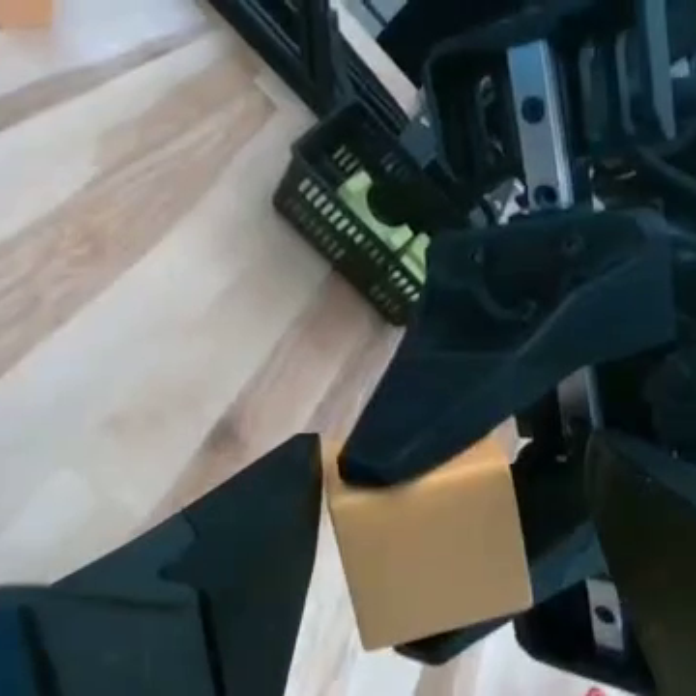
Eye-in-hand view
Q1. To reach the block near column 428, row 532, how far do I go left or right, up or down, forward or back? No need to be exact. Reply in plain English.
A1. To get to the block near column 428, row 532: 0.01 m left, 0.01 m down and 0.01 m back.

